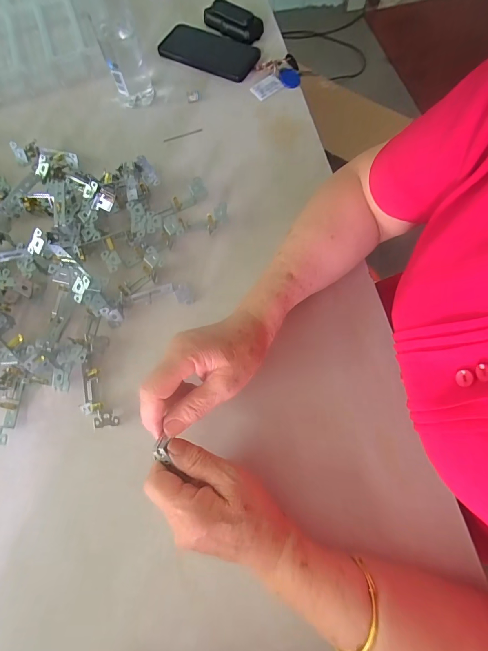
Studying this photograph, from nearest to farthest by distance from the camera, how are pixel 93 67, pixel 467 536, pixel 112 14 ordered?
pixel 467 536 < pixel 112 14 < pixel 93 67

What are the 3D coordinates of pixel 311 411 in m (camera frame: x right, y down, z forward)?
(0.075, 0.096, 0.367)

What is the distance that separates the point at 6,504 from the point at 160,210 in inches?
15.38

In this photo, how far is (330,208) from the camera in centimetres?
35.7

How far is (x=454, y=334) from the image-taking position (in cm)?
23.7

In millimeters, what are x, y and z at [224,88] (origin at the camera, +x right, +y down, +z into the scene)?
(-33, -392, 526)

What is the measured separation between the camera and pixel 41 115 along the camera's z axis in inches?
19.81

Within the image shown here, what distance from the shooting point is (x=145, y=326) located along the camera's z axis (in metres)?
0.396

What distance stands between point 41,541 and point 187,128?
0.564 metres

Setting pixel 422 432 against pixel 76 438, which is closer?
pixel 422 432

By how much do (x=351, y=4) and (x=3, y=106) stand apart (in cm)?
230.7

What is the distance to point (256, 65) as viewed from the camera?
0.536m

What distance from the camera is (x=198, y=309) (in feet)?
1.324

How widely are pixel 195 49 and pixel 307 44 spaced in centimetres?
203.3

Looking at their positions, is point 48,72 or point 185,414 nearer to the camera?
point 185,414

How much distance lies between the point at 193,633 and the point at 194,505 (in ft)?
0.500

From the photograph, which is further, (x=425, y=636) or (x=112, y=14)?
(x=112, y=14)

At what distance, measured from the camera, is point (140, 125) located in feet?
1.611

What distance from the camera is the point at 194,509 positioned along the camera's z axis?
251mm

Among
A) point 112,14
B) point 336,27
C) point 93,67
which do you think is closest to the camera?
point 112,14

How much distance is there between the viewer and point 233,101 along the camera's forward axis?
0.510 m

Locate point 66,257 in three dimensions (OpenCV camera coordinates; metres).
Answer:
(-0.218, -0.083, 0.390)

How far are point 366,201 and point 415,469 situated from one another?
285 millimetres
